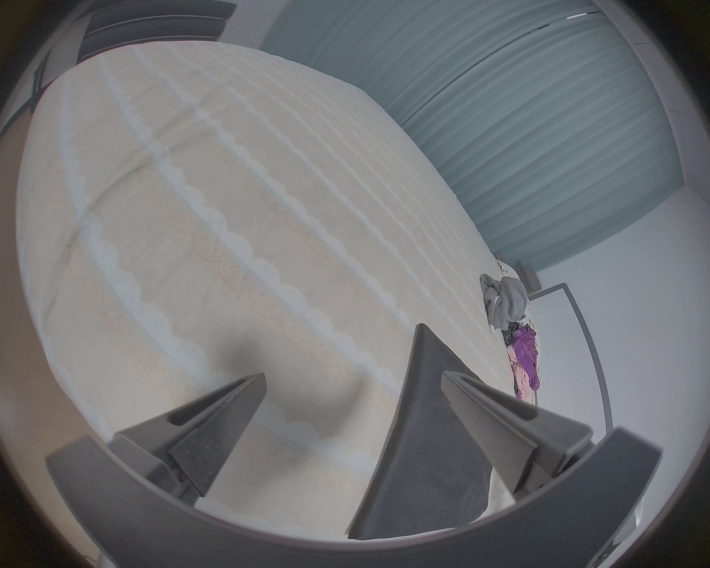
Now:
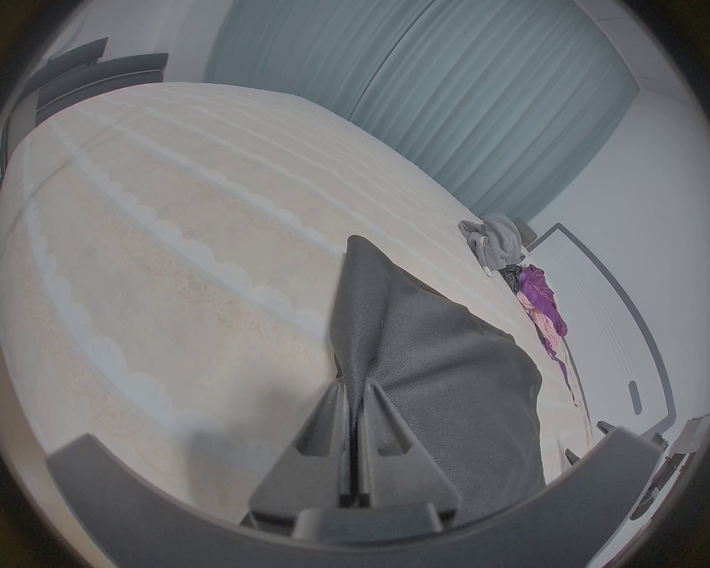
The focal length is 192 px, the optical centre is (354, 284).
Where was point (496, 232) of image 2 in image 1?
[509, 296]
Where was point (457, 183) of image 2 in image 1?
[484, 216]
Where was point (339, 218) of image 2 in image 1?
[416, 297]
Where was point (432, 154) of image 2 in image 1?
[470, 183]
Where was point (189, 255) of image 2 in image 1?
[343, 348]
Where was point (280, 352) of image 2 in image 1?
[392, 411]
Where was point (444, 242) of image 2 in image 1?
[469, 304]
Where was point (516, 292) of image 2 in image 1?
[508, 345]
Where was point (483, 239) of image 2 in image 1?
[497, 299]
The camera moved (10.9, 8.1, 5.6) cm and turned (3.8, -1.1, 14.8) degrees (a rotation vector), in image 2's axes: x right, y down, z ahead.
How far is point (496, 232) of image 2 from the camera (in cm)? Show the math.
Same point in image 1: (509, 296)
Lens distortion: too large to triangulate
Depth ≈ 41.4 cm
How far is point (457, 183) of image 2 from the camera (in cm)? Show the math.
Same point in image 1: (484, 216)
Lens distortion: too large to triangulate
Depth ≈ 129.0 cm
